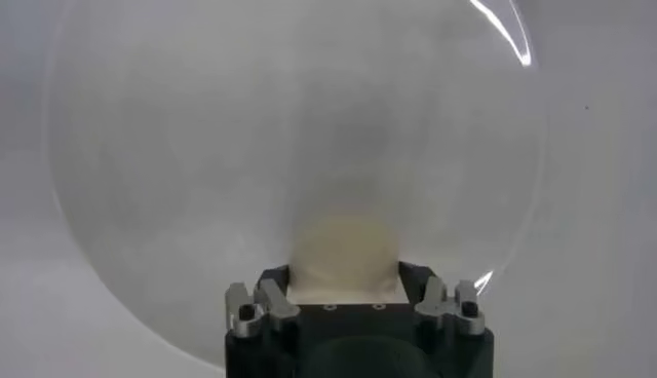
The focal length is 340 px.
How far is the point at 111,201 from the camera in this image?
209 millimetres

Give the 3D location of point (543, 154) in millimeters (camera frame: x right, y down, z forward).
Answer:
(160, -29, 257)

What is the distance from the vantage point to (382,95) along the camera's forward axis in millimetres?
232

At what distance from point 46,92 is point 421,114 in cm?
22.6

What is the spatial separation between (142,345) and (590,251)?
350 millimetres

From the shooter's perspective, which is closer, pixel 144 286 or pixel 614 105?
pixel 144 286

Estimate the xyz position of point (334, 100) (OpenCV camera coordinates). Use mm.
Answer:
(1, -62, 228)

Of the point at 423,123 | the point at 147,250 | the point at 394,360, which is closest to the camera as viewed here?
the point at 394,360

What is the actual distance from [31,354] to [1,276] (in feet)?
0.178

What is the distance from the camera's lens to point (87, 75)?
0.629ft

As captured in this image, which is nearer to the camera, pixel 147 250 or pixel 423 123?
pixel 147 250

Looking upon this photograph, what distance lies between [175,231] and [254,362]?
122 mm

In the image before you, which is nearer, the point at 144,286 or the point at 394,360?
the point at 394,360

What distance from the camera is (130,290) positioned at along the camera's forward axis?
220 millimetres

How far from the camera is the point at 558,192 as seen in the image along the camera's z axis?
0.875 ft

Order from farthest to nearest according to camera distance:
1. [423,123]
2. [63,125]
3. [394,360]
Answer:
[423,123] > [63,125] > [394,360]

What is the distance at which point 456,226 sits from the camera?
0.251m

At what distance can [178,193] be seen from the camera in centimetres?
21.5

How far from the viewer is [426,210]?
0.247m

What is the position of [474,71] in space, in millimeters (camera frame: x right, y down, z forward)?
(99, -84, 235)

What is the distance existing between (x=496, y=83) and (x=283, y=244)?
0.185 metres

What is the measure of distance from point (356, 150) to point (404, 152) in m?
0.035

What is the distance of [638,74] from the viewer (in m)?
0.266
